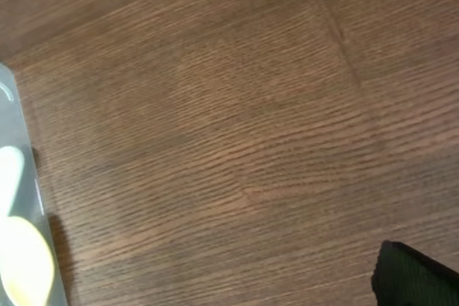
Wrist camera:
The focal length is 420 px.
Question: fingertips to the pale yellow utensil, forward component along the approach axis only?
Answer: Approx. 0.107 meters.

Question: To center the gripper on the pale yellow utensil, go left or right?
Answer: Left.

